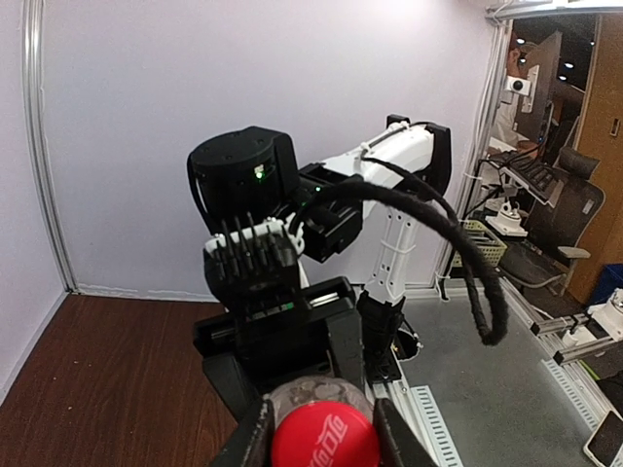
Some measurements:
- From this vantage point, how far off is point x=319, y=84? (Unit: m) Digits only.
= 0.60
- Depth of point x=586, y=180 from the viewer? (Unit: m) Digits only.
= 1.56
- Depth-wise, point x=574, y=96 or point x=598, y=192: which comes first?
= point x=598, y=192
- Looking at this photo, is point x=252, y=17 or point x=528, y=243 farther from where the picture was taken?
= point x=528, y=243
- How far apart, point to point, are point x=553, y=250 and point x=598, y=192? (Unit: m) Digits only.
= 0.49
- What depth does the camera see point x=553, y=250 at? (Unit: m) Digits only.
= 1.76
